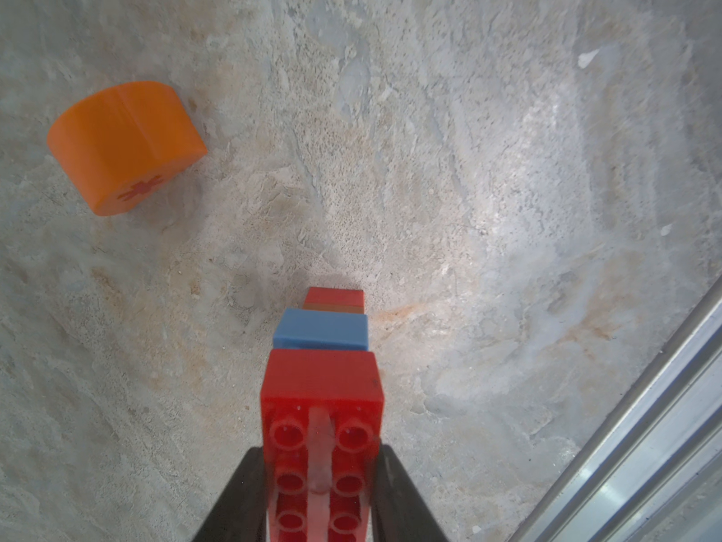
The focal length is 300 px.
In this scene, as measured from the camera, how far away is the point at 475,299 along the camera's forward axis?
0.559 ft

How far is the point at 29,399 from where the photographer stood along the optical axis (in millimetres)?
197

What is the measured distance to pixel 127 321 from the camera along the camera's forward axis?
0.175 metres

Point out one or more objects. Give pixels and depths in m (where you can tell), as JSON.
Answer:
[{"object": "wide red brick", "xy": [321, 375]}, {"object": "narrow stem", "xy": [335, 297], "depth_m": 0.156}, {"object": "orange half-round lego", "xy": [122, 140], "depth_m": 0.114}, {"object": "blue brick", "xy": [322, 331]}]

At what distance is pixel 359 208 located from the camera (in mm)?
154

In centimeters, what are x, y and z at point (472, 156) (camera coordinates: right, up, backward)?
(4.9, 4.8, -14.7)

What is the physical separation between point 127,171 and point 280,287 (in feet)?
0.286

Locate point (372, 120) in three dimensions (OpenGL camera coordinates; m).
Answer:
(0.004, 0.063, -0.142)

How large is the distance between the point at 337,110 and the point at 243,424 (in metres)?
0.195

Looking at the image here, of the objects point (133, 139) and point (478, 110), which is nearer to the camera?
point (133, 139)

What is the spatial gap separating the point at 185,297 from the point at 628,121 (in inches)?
9.03

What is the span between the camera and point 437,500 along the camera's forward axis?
0.731ft

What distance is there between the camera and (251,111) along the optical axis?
139mm

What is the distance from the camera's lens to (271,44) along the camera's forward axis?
0.131m

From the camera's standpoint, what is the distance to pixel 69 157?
0.368 feet

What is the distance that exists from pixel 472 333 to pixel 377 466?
114 millimetres

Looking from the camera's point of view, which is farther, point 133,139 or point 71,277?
point 71,277

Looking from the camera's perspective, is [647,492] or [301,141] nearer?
[301,141]
